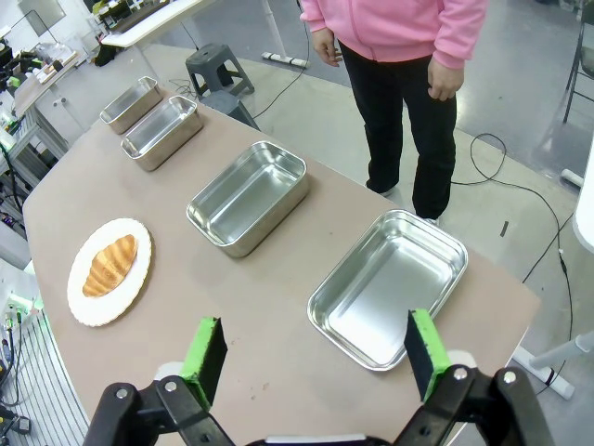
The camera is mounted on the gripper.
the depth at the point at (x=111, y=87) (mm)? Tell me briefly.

The depth of the point at (x=111, y=87) is 3289 mm.

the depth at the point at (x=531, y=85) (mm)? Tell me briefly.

The depth of the point at (x=531, y=85) is 1661 mm.

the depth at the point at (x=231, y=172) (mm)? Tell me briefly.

The depth of the point at (x=231, y=172) is 544 mm.

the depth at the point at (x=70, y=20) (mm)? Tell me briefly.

The depth of the point at (x=70, y=20) is 3901 mm.

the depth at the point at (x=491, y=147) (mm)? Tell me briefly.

The depth of the point at (x=491, y=147) is 1514 mm.

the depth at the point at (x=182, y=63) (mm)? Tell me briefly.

The depth of the point at (x=182, y=63) is 2957 mm.

